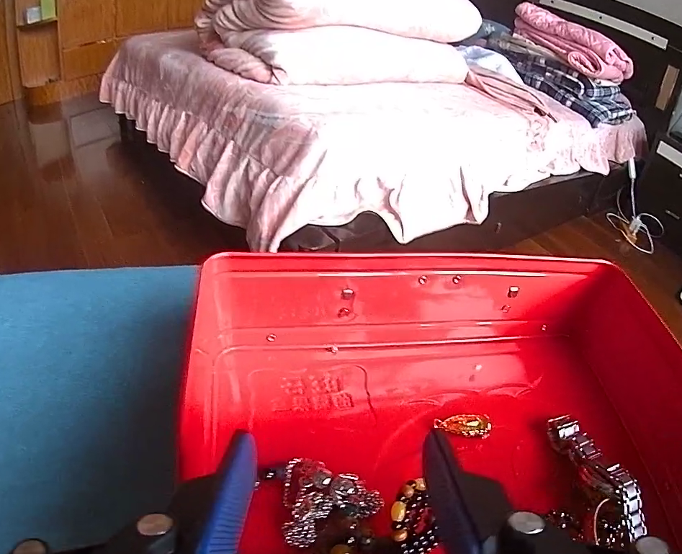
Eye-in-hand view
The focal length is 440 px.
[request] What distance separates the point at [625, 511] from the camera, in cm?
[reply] The depth is 16.0 cm.
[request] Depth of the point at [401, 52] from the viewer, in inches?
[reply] It's about 39.7 in away.
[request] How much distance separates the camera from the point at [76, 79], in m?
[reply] Roughly 2.447 m from the viewpoint.
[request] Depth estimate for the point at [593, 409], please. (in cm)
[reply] The camera is 23.8 cm from the point at [593, 409].
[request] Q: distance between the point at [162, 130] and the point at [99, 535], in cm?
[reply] Roughly 129.9 cm in a straight line.
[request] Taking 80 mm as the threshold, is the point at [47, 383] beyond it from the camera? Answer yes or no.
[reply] yes
